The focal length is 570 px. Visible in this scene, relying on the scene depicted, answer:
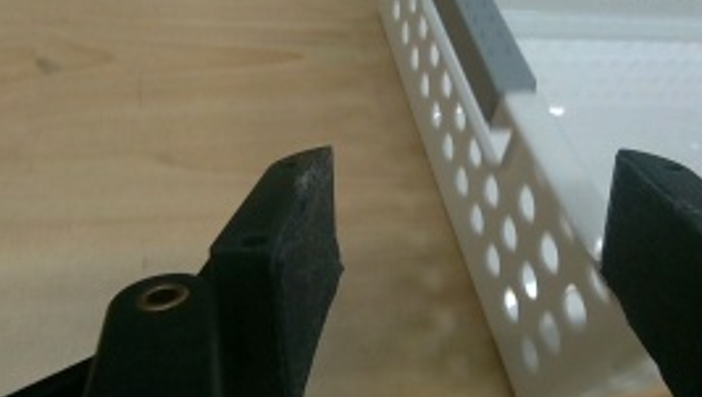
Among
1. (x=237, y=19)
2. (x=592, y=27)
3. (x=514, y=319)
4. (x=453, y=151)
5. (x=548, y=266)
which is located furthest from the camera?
(x=592, y=27)

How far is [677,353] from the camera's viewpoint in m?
0.076

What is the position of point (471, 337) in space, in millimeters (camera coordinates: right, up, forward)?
(39, -44, 179)

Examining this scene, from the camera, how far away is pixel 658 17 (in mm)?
298

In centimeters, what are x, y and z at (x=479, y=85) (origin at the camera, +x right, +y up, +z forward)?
(3.2, 2.8, 13.7)

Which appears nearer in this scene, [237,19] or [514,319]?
[514,319]

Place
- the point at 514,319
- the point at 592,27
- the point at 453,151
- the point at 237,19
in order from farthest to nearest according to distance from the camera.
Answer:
the point at 592,27 → the point at 237,19 → the point at 453,151 → the point at 514,319

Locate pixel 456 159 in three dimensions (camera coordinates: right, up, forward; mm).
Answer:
(36, 14, 192)

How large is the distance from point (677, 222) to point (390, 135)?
0.152 metres

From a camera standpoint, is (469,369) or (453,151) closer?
(469,369)

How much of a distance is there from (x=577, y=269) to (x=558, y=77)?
165mm

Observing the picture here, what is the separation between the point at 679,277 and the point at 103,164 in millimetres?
177

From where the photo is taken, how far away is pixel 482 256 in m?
0.178

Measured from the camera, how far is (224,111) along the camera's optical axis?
21.7cm

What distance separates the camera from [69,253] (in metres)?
0.179

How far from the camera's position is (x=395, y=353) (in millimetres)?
173

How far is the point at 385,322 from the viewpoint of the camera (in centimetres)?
17.8

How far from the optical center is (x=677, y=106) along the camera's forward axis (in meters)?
0.261

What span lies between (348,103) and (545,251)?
11.6cm

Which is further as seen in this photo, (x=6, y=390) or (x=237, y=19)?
(x=237, y=19)

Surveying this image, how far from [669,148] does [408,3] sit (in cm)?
13.5

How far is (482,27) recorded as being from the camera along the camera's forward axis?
0.139m

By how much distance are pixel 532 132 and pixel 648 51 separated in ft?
0.731
